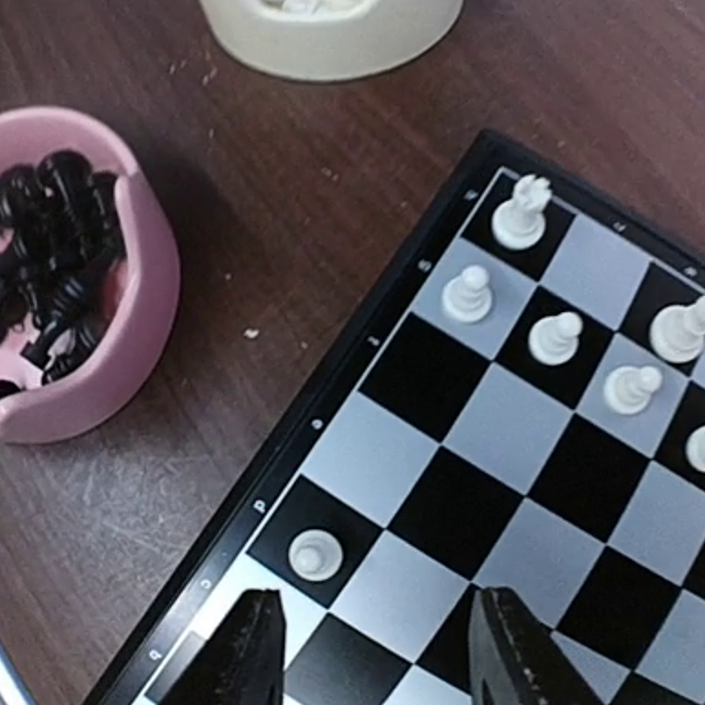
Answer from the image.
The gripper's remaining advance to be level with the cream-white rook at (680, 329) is 4 in.
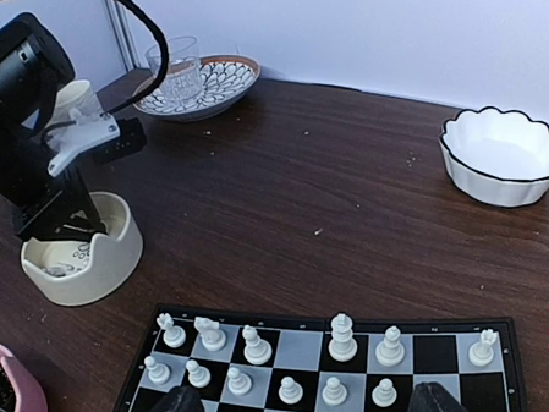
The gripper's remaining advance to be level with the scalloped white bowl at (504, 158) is 14 in.
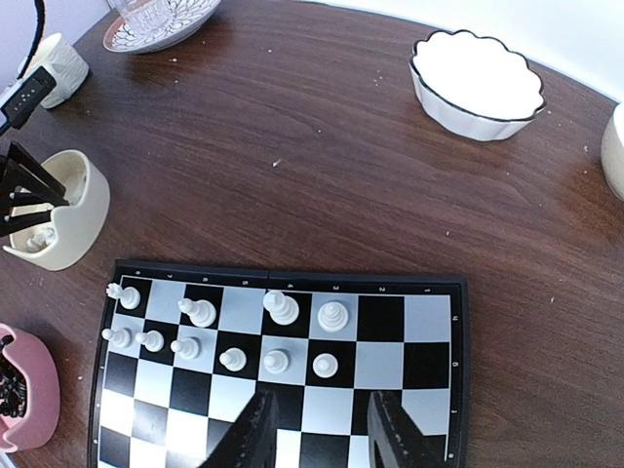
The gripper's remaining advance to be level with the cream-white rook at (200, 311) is 4 in.
